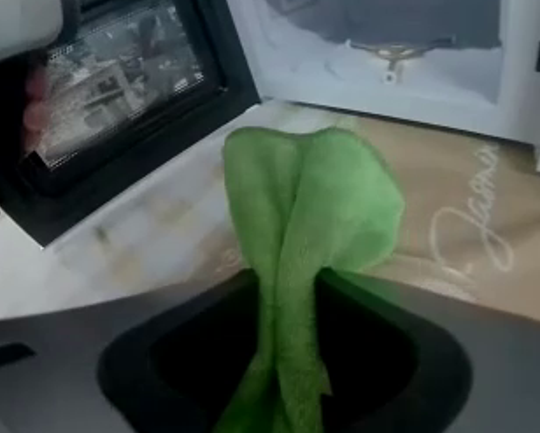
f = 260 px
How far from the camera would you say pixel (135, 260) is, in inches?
9.9 inches

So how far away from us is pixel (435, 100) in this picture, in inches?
8.1 inches

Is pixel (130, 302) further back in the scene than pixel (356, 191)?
no

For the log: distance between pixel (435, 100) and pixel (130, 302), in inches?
10.7 inches

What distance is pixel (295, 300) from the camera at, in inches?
4.3 inches

